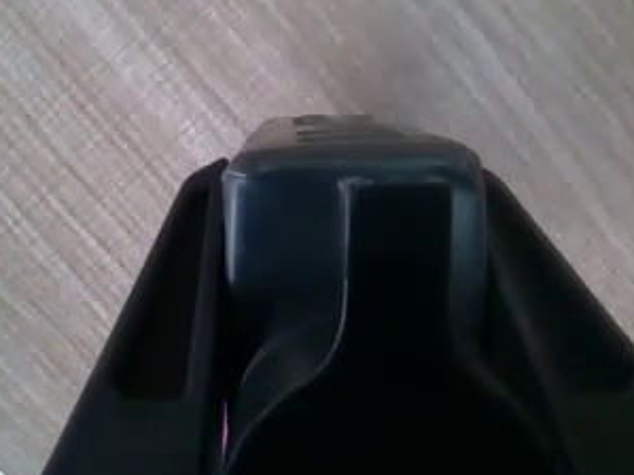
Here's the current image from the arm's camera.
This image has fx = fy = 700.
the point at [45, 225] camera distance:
20.2 centimeters
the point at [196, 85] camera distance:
19.6 centimeters
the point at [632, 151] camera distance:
20.0 centimeters
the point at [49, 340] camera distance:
20.7 centimeters
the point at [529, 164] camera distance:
20.0 centimeters
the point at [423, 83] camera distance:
19.6 centimeters
